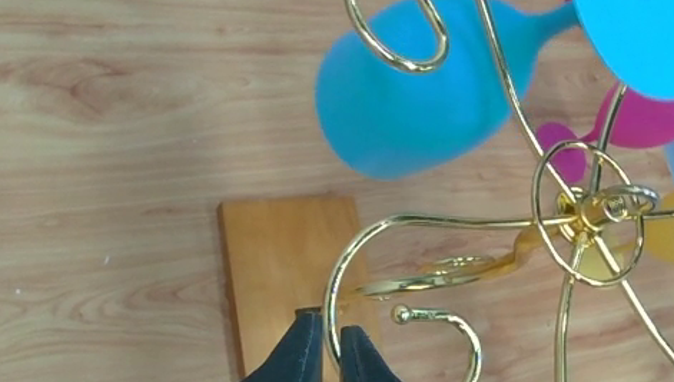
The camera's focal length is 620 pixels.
**Question:** How far is point x=309, y=338 from where the picture was taken in millimeters? No need to be exact. Tell me briefly.
**Answer:** Close to 127 mm.

**Question:** How much depth separates point x=364, y=156 from point x=178, y=206 in millimeters? No need to be exact. Tell me briefly.
**Answer:** 189 mm.

**Question:** Camera-to-point x=377, y=185 range in millimeters? No need to be exact. Tell me briefly.
**Answer:** About 586 mm.

**Question:** how far is point x=178, y=206 from point x=435, y=72 in real life
Measure in millimeters. No need to be exact. Tell me briefly.
**Answer:** Looks like 297 mm.

**Question:** I'm checking: point x=435, y=72 further than 100 mm from the camera? (Y/N)
**Answer:** Y

**Question:** Give me the range from the camera to point x=76, y=60. Measure in millimeters. No need to be exact. Tell me briefly.
**Answer:** It's 505 mm away.

**Question:** Let me know the depth of point x=72, y=129. Measure in millimeters. No need to be exact. Tell me briefly.
**Answer:** Approximately 485 mm.

